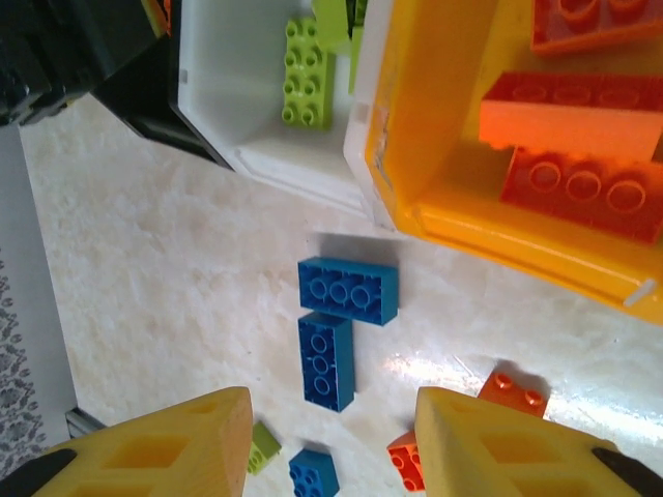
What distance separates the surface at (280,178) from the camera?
Around 239 mm

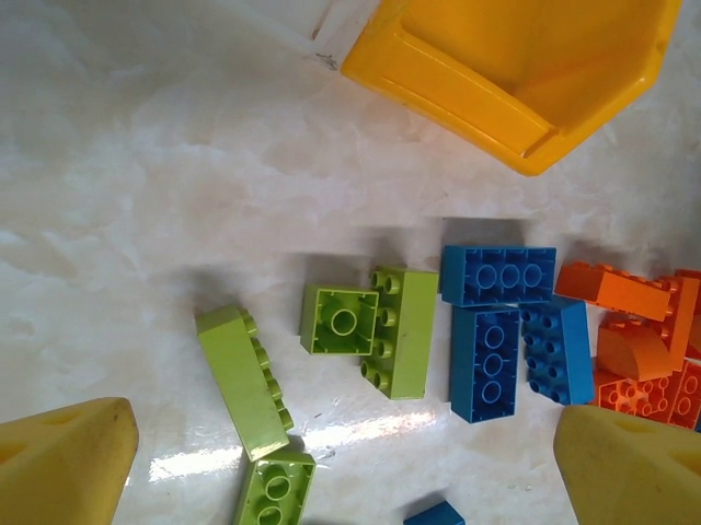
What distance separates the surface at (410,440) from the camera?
Around 254 mm

